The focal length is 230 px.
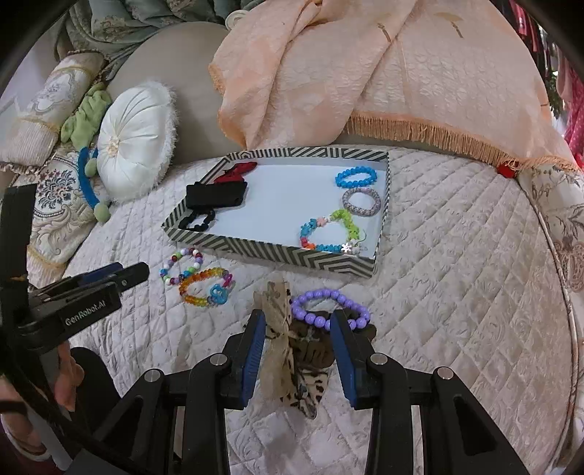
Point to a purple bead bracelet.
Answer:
(329,309)

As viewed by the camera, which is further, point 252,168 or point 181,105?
point 181,105

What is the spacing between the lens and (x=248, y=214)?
1.121ft

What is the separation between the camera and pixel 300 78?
353mm

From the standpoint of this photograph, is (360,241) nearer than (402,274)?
No

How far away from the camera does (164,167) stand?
0.50 meters

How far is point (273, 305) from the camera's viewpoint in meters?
0.20

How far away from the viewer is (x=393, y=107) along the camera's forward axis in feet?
1.06

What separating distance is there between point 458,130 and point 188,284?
22.12 inches

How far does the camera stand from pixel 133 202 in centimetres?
52.7

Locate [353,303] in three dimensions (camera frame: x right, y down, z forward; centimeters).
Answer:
(5.6, 4.3, 20.8)

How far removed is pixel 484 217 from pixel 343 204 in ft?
0.74

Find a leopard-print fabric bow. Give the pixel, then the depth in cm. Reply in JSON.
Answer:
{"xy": [292, 351], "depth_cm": 16.8}

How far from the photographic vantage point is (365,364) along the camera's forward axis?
0.07m

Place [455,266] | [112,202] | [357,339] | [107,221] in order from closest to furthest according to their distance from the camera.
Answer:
[357,339], [455,266], [107,221], [112,202]

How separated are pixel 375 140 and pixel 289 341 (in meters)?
0.42

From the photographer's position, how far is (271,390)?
149 millimetres

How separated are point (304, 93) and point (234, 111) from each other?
16.5 cm

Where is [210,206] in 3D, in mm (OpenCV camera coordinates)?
(-143, -90, 358)
